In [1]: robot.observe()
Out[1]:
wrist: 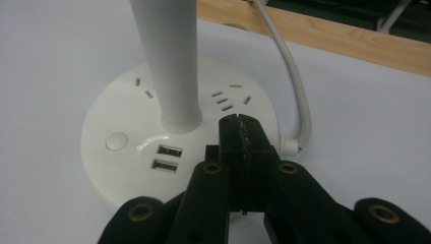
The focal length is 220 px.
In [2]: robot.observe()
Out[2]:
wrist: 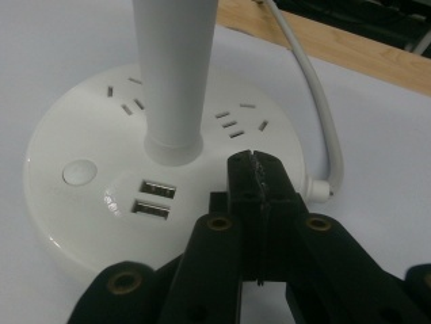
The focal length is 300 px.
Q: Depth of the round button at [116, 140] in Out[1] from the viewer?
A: 12.3 centimeters
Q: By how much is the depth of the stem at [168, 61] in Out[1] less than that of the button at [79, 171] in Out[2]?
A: 2.5 centimeters
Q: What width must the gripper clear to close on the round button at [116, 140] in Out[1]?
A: 1.2 centimeters
